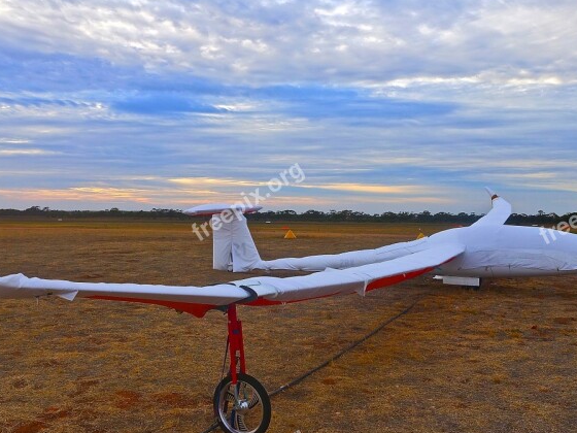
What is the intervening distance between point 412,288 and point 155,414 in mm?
11348

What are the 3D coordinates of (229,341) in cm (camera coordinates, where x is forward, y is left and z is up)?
(547, 66, -139)

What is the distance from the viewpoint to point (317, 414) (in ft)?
19.3

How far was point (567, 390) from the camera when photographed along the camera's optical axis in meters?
6.72

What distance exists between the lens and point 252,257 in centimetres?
1345

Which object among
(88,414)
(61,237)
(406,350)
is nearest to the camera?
(88,414)

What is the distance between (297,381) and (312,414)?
3.79 feet

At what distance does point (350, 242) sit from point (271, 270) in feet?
75.2

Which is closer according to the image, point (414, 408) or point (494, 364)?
point (414, 408)

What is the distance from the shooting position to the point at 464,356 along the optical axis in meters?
8.30

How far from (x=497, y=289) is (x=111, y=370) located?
11.9 m

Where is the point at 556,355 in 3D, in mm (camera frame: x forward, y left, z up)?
(8345, -4450, -2310)

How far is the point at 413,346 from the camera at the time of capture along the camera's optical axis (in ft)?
29.5

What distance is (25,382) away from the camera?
22.3 ft

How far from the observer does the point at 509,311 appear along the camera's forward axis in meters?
11.9

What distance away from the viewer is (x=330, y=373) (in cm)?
744

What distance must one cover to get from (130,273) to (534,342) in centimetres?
1306

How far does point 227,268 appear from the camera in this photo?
13.6m

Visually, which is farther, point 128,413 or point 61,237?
point 61,237

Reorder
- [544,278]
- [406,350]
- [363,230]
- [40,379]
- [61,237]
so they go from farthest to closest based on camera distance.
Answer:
[363,230] > [61,237] > [544,278] > [406,350] > [40,379]

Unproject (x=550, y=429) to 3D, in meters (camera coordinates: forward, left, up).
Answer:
(5.53, -2.90, -2.36)

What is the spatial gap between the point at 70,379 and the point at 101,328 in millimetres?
3078

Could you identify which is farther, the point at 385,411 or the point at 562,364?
the point at 562,364
